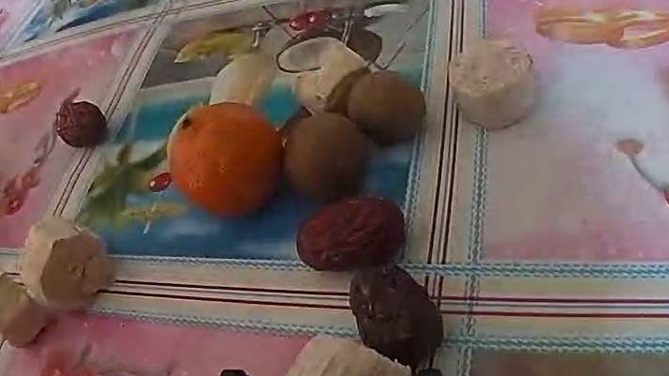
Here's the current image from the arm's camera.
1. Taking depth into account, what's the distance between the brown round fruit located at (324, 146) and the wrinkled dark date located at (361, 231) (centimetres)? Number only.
2.9
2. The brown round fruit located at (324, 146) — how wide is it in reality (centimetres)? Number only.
2.2
